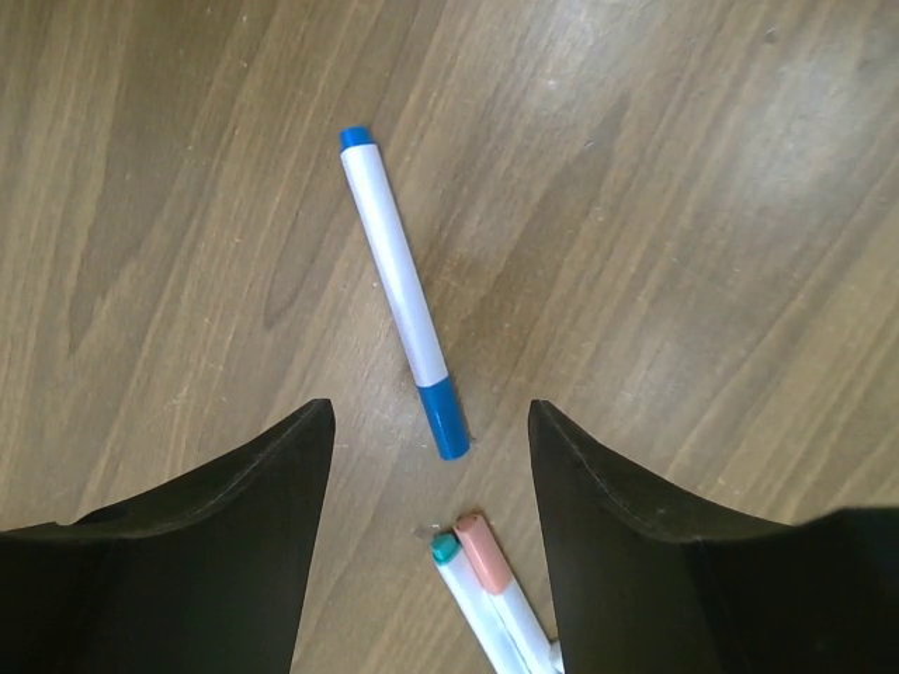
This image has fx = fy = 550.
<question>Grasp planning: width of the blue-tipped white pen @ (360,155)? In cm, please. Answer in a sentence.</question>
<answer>A gripper closing on the blue-tipped white pen @ (360,155) needs an opening of about 1.2 cm.</answer>
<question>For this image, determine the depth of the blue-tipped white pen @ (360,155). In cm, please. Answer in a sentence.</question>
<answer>The distance from the camera to the blue-tipped white pen @ (360,155) is 18.5 cm.</answer>
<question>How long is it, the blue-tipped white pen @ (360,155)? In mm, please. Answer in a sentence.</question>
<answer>The overall length of the blue-tipped white pen @ (360,155) works out to 122 mm.</answer>
